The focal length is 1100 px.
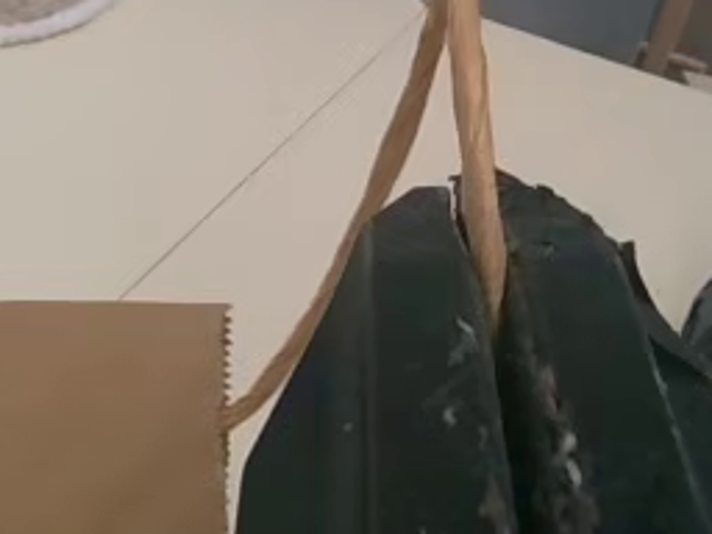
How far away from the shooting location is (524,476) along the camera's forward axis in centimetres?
6.4

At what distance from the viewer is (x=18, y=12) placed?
21.63 inches

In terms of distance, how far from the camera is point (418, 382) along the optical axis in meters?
0.064

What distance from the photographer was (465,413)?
62 millimetres
